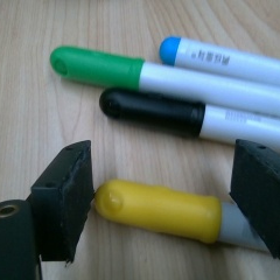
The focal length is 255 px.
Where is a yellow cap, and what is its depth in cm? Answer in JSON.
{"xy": [159, 211], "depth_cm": 9.5}
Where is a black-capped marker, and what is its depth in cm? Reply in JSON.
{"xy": [219, 121], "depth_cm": 10.6}
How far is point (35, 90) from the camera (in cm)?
13.3
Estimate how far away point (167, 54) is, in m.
0.126
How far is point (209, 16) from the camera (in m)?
0.152
